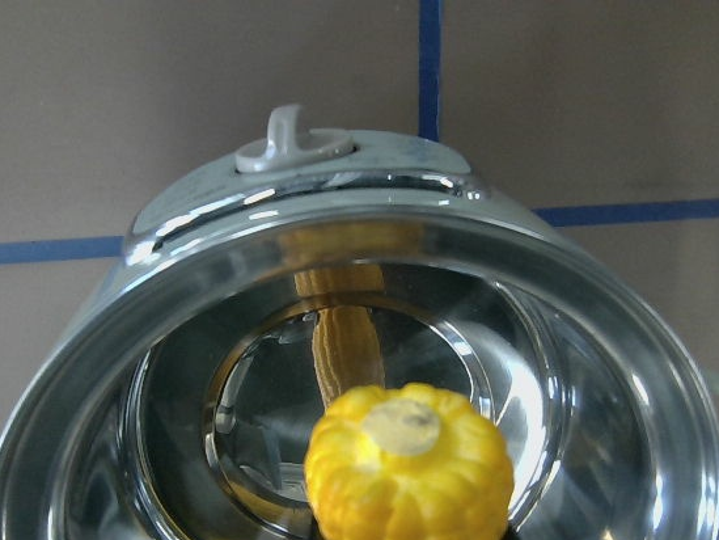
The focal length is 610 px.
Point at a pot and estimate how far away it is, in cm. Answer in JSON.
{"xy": [318, 262], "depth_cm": 16.8}
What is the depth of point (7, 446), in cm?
16.9
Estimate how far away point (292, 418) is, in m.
0.29
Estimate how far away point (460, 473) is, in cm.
12.2
